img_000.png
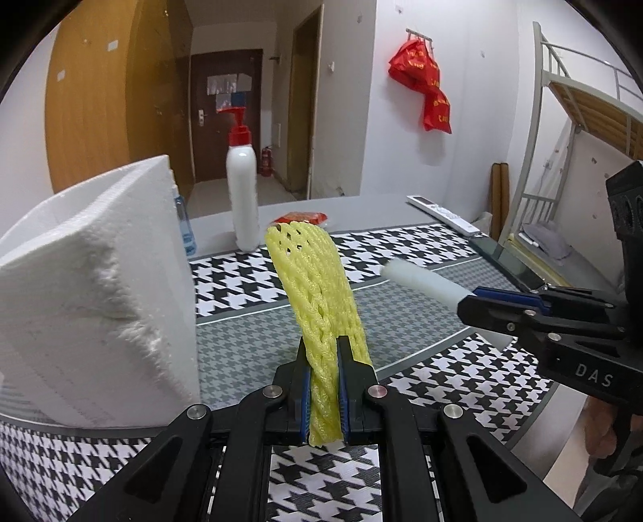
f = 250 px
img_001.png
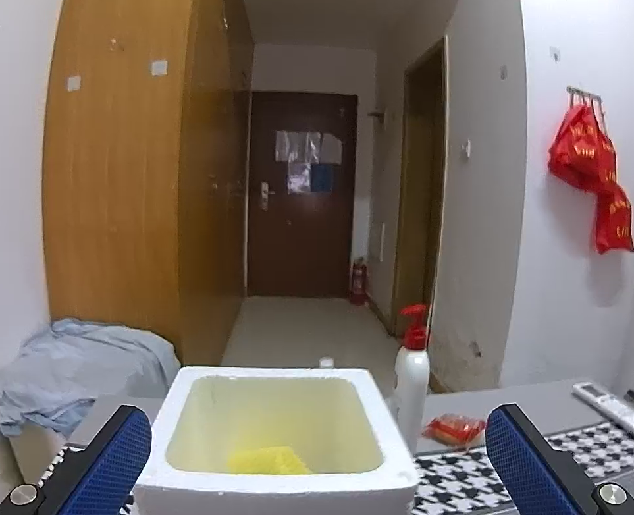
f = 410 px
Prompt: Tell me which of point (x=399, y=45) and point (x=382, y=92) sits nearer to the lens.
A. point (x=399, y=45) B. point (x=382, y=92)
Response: A

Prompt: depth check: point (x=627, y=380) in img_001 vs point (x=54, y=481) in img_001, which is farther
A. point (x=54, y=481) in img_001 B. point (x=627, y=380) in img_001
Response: B

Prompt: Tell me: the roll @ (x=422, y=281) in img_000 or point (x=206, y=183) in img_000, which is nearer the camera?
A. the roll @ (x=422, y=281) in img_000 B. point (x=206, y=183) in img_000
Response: A

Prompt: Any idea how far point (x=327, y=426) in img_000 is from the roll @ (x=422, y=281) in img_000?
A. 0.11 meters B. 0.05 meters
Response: A

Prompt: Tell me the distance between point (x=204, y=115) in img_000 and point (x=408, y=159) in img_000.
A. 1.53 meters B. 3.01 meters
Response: B

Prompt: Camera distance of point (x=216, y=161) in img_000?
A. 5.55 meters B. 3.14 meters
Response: B

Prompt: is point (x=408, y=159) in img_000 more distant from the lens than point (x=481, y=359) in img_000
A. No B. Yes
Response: B

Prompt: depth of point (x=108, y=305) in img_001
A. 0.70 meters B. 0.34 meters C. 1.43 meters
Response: C

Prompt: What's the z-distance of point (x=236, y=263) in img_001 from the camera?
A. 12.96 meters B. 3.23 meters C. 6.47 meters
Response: B

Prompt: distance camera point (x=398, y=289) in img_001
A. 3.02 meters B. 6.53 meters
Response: A

